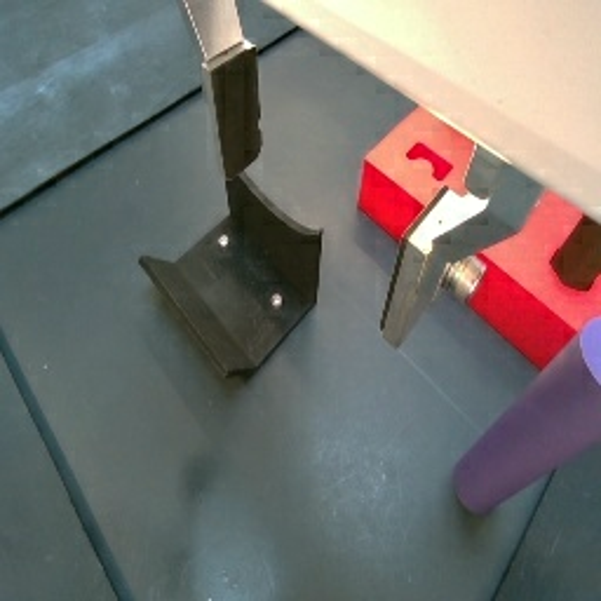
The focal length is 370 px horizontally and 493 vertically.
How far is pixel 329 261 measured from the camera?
0.367 m

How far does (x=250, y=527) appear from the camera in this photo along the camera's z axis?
0.858ft

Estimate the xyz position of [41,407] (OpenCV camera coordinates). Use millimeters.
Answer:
(-208, 66, 298)

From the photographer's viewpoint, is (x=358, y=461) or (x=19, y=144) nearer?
(x=358, y=461)

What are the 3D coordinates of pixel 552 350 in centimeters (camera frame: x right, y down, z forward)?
(21.4, 3.1, 30.0)

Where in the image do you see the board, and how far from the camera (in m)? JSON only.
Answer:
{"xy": [531, 273], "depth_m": 0.300}

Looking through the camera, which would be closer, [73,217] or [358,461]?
[358,461]

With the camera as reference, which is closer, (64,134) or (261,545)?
(261,545)

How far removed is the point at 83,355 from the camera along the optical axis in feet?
1.048

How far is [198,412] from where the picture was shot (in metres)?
0.298

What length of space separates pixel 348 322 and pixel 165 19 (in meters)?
0.378

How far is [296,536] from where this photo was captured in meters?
0.259

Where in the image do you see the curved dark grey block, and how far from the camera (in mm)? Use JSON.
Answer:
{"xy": [245, 287], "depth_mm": 345}

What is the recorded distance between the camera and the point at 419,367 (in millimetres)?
318

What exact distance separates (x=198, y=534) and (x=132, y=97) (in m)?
0.387

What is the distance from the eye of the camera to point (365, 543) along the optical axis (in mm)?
258

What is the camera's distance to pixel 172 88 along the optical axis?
18.51 inches

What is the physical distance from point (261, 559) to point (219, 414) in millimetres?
88

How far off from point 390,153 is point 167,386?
0.870 feet
